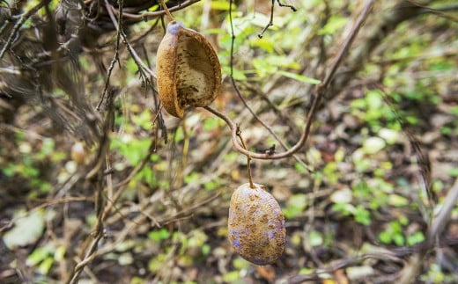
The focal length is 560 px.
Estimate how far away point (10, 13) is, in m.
0.582
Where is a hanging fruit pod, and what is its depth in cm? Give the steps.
Location: (186, 69)
Edges: (180, 23), (182, 116)
Span in pixels = sqrt((182 - 180)^2 + (116 - 23)^2) = 93 px
Actual span: about 7.2 cm
Depth = focal length * actual span / span in pixels = 560 * 7.2 / 93 = 43.4 cm
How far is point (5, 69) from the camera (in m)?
0.643
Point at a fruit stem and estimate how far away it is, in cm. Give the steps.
Location: (247, 158)
Edges: (238, 126), (253, 187)
Span in pixels = sqrt((253 - 238)^2 + (187 - 126)^2) = 63 px
Actual span: about 4.8 cm
Depth = focal length * actual span / span in pixels = 560 * 4.8 / 63 = 42.7 cm
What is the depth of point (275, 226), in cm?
43.7
